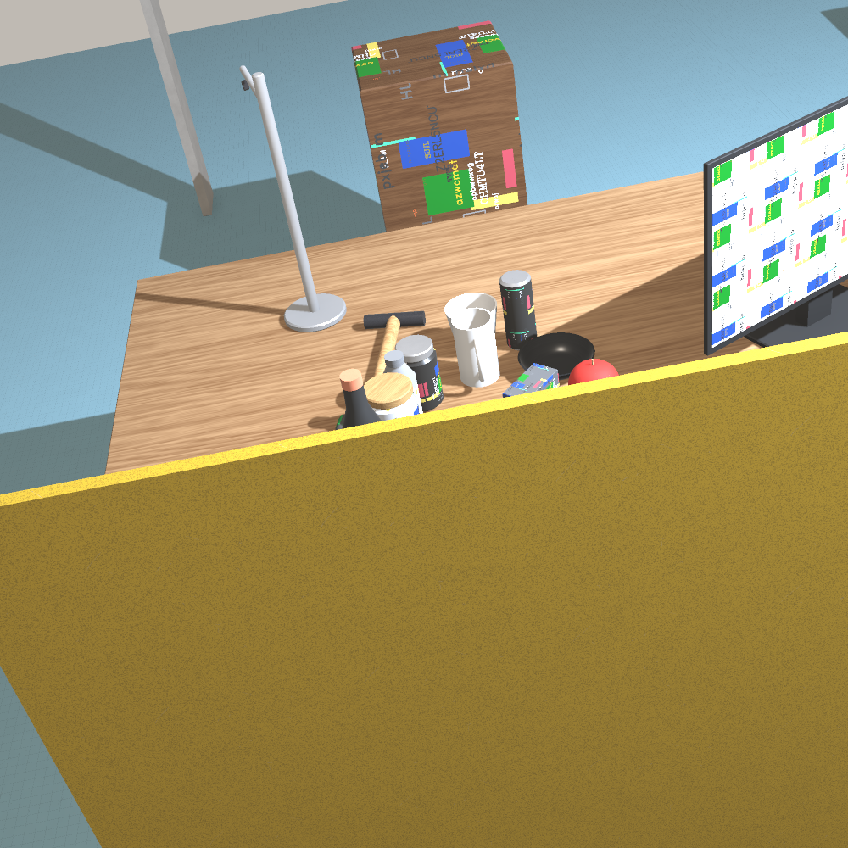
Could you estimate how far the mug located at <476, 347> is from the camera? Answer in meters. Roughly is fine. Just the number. 1.8
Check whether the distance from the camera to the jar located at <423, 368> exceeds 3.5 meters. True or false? False
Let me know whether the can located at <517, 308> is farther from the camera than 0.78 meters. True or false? True
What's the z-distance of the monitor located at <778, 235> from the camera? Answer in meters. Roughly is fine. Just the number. 1.7
